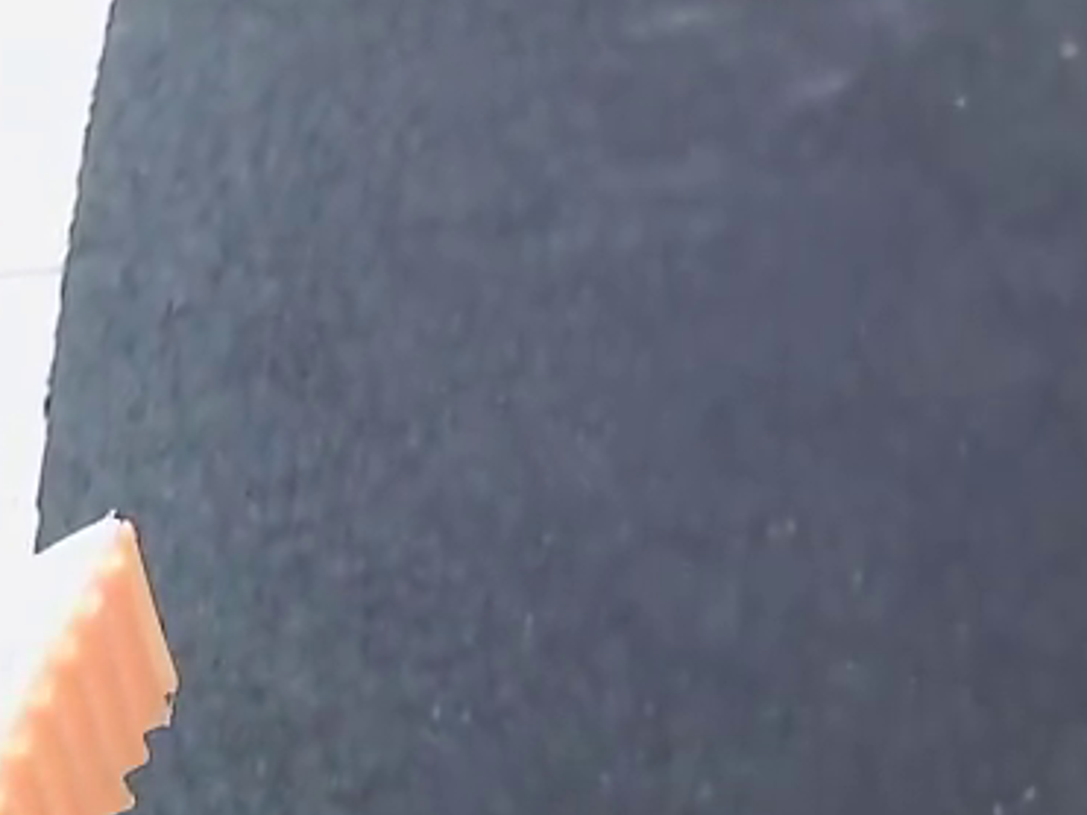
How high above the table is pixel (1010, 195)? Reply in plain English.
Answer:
It's 0.000 metres up.
